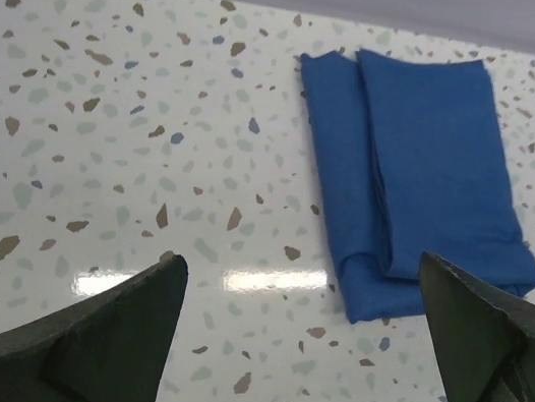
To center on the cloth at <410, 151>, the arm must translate right.
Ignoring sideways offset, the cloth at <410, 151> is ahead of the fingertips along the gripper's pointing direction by twenty-eight centimetres.
